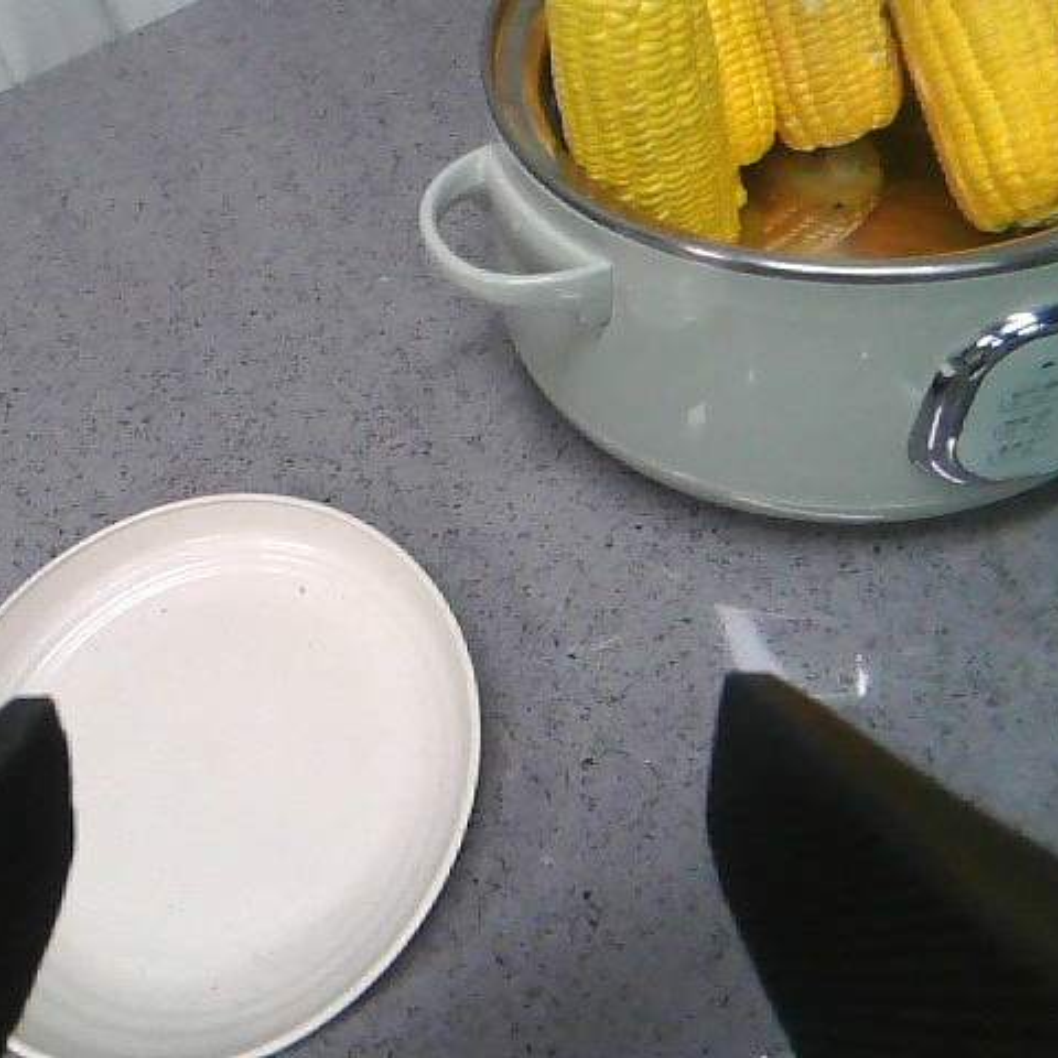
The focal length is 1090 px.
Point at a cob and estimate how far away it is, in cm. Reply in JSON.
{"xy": [838, 82], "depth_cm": 37.7}
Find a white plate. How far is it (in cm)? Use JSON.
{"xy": [254, 671], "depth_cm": 39.5}
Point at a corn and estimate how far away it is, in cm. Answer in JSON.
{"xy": [999, 67], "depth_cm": 34.3}
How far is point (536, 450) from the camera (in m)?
0.437
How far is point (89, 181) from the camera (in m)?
0.601
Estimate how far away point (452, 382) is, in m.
0.467
